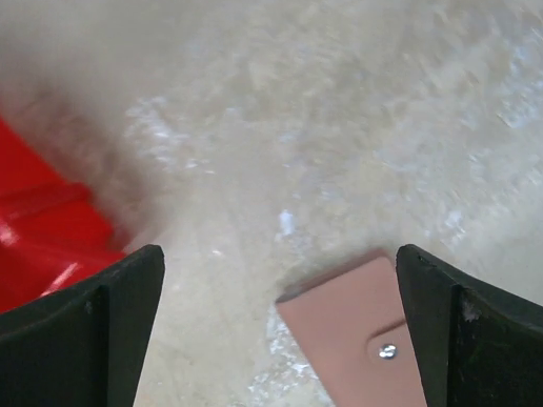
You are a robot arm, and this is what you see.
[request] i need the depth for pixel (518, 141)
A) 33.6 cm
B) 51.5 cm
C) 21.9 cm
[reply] C
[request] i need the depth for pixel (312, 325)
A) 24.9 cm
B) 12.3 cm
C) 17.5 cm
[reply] A
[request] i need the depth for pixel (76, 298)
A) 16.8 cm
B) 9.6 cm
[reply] B
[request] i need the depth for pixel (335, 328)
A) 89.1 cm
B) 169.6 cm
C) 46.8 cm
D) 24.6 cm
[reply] D
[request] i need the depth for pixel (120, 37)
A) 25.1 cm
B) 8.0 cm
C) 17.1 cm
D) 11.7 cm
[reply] A
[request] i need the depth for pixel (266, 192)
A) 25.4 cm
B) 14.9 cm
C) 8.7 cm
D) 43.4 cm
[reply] A
